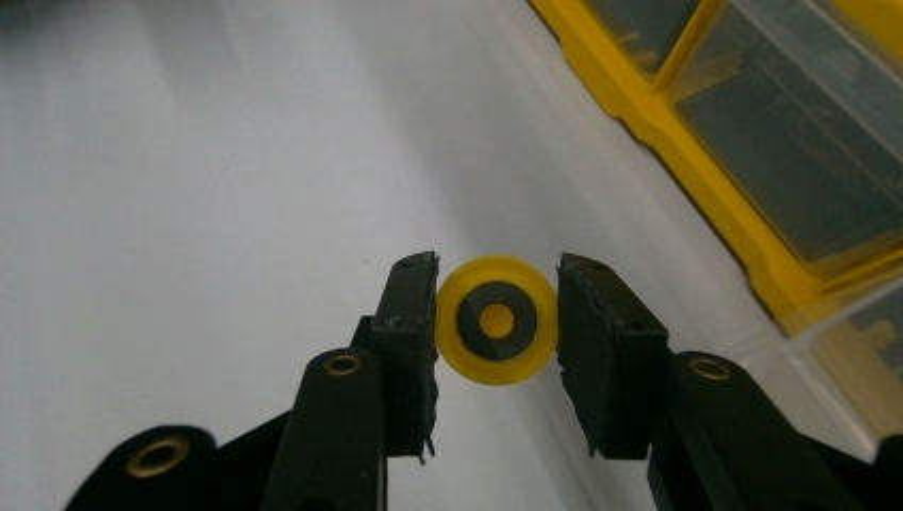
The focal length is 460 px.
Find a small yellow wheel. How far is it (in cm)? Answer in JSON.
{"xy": [497, 309], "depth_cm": 8.7}
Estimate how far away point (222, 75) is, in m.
0.268
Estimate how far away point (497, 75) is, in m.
0.275
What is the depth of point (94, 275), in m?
0.218
